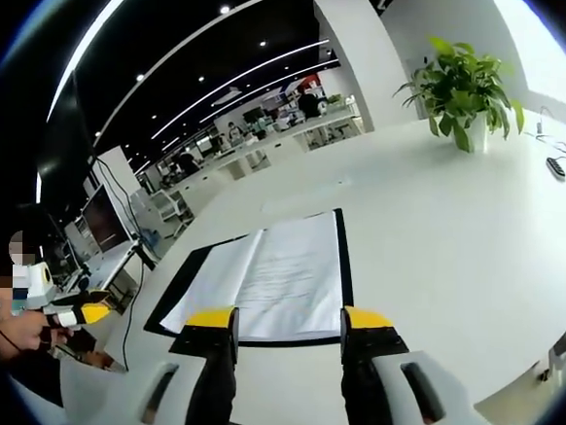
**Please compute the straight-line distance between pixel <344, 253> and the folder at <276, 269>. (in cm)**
12.6 centimetres

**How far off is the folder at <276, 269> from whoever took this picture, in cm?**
36.5 centimetres

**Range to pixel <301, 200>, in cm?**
60.4 centimetres

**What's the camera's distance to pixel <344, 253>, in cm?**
33.8 centimetres

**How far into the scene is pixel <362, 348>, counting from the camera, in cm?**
6.5 centimetres

